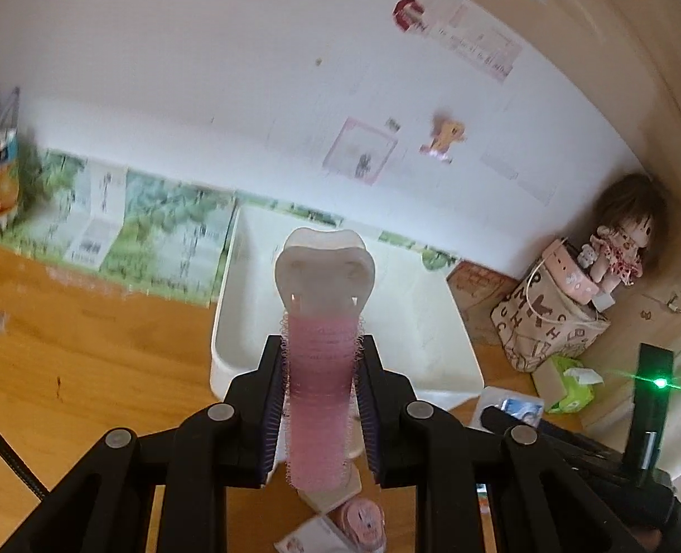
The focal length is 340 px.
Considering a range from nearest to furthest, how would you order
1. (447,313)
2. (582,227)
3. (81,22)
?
(81,22) → (447,313) → (582,227)

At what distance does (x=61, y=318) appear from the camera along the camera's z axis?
0.288 m

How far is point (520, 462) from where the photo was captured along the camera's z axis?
0.060 meters

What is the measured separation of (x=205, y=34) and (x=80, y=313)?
13.36 inches

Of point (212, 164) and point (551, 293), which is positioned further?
point (551, 293)

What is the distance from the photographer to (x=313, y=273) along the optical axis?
102mm

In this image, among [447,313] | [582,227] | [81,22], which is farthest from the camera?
[582,227]

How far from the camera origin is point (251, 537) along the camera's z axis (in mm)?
237

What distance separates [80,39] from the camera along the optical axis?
0.234m

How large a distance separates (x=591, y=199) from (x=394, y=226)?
0.387 metres

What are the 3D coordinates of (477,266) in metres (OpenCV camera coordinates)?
(0.239, -0.016, 0.566)

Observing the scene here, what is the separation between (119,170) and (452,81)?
1.427ft

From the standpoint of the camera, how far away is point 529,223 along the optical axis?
0.514 m

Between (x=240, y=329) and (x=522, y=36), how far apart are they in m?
0.506

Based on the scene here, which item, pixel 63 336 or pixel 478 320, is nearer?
pixel 63 336

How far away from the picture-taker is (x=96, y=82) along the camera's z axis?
0.279 m

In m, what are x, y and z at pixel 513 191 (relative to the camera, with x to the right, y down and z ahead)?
(0.267, -0.126, 0.465)

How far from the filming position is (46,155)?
1.048 feet

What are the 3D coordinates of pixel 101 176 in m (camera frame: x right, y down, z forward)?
(-0.320, -0.131, 0.365)

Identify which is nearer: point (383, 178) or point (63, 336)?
point (63, 336)

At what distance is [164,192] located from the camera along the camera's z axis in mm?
398

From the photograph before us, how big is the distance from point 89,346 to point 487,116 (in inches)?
21.46

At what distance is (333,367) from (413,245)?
428 mm
